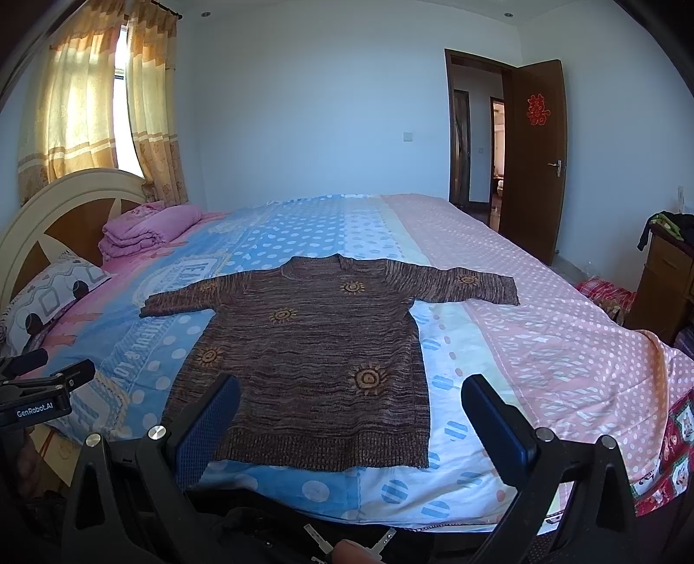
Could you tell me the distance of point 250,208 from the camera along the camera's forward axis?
4.878ft

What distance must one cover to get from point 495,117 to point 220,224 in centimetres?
446.4

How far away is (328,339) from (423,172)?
236.8cm

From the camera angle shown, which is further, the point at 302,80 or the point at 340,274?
the point at 302,80

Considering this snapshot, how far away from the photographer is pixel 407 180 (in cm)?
231.1

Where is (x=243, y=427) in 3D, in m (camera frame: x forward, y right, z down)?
(0.285, -0.133, 0.160)

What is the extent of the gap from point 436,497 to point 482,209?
15.066 ft

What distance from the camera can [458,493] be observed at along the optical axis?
0.213 metres

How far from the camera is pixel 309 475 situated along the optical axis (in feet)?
0.809

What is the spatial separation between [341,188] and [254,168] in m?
0.860

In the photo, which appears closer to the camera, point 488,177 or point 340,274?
point 340,274

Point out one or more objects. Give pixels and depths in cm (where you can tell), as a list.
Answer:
- wooden cabinet [668,282]
- open brown door [534,156]: 182.6 cm

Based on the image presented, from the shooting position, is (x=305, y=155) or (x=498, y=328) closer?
(x=498, y=328)

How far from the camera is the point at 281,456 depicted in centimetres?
26.1

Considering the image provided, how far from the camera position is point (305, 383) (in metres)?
0.342

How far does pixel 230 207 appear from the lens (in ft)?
7.705

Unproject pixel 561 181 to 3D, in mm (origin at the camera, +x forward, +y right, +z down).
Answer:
(1575, 1810, -1014)

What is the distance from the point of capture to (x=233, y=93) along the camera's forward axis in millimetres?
1771
